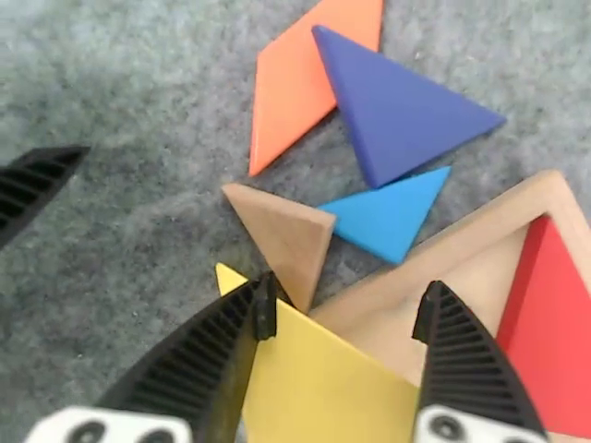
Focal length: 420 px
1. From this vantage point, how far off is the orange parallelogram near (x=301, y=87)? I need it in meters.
Roughly 0.132 m from the viewpoint.
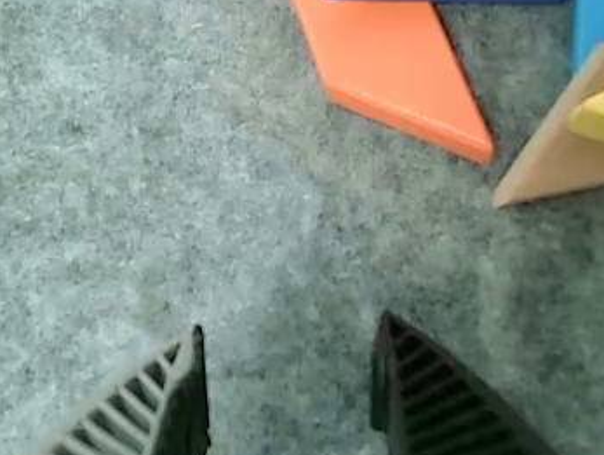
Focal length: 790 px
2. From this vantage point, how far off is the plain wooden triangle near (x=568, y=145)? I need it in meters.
Roughly 0.133 m from the viewpoint.
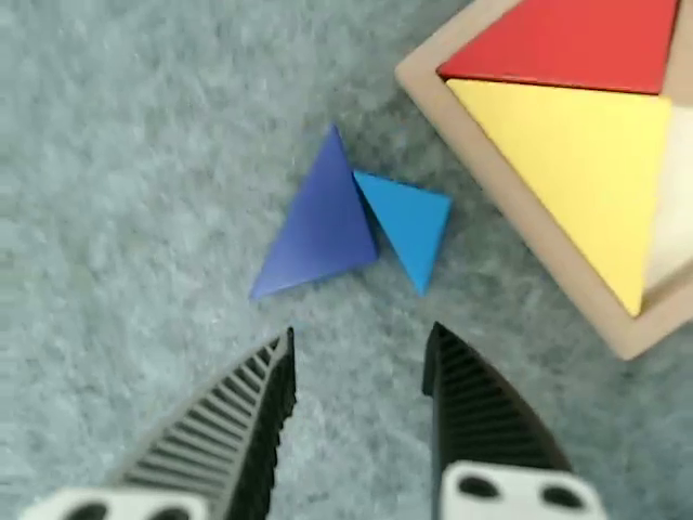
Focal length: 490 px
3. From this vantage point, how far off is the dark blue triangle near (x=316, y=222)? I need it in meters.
Roughly 0.161 m from the viewpoint.
